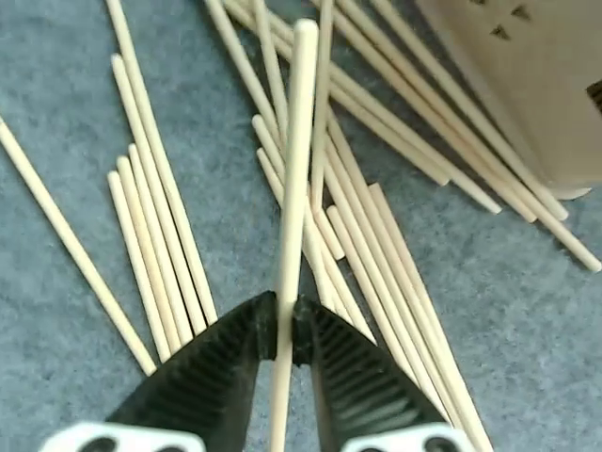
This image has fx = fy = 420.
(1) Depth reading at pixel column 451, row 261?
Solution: ~207 mm
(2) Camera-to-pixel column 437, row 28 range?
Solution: ~204 mm
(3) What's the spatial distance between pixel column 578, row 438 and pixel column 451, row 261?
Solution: ~110 mm
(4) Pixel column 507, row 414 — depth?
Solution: ~208 mm
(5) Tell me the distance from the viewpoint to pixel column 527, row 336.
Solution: ~209 mm
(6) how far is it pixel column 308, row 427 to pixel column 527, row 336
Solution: ~115 mm
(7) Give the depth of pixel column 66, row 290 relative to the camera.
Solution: ~196 mm
